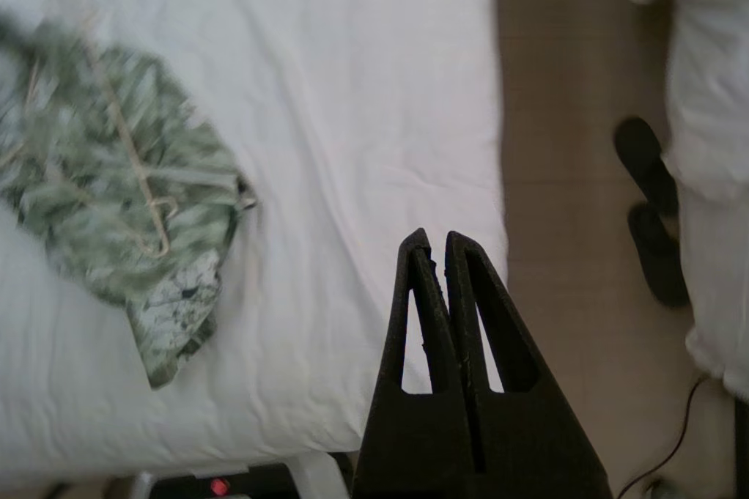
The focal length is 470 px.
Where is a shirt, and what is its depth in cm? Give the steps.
Pixel: (104, 182)
Edges: (18, 220), (182, 89)
Apparent span = √((182 − 18)² + (220 − 89)²) = 210 px
Actual span ≈ 24.8 cm
Depth = focal length × actual span / apparent span = 470 × 24.8 / 210 = 55.5 cm
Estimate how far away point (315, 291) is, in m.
0.59
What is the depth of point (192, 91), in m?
0.61
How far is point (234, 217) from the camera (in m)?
0.56
